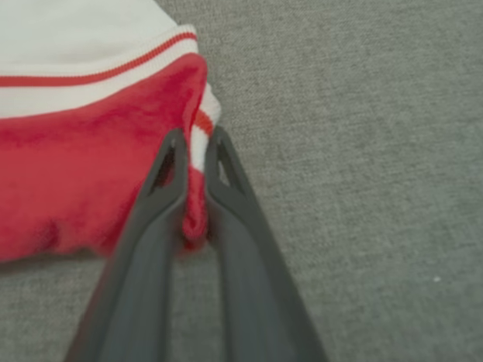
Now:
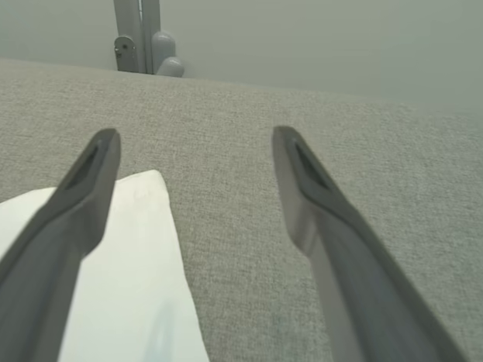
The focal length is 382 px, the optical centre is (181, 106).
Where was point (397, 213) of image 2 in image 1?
out of view
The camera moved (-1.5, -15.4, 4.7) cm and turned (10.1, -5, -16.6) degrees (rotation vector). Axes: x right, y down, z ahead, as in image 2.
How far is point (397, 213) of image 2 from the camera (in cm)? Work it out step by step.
Same point in image 1: out of view, so can't triangulate
Estimated depth ≈ 21.5 cm
